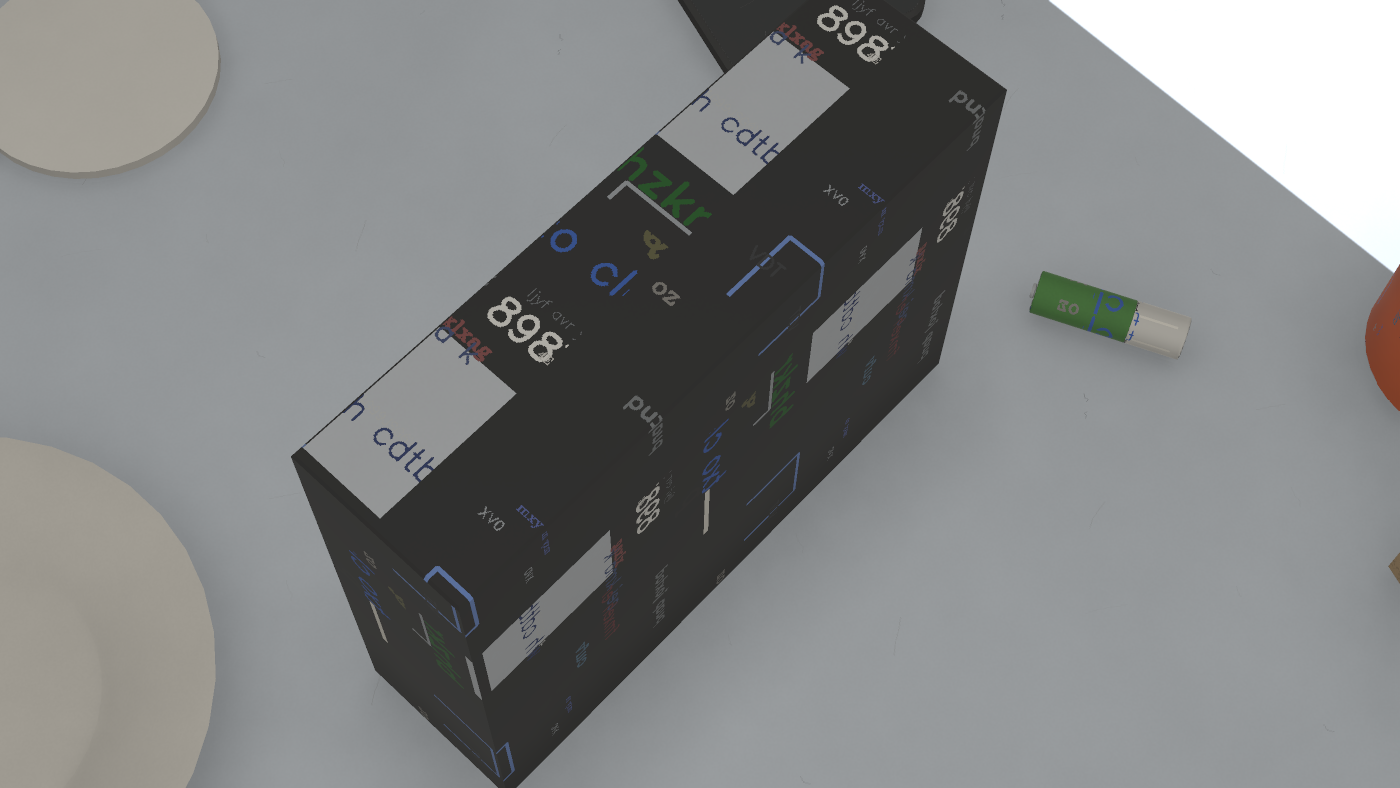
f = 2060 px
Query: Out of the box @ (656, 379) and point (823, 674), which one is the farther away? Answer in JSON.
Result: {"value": "point (823, 674)"}
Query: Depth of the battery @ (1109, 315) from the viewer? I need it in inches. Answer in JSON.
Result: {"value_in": 25.9}
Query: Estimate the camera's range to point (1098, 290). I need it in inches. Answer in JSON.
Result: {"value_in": 26.1}
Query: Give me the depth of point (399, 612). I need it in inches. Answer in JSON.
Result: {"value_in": 20.4}
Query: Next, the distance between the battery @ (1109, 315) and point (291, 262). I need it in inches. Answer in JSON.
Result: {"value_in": 10.5}
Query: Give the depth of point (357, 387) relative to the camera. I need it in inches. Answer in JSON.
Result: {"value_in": 25.9}
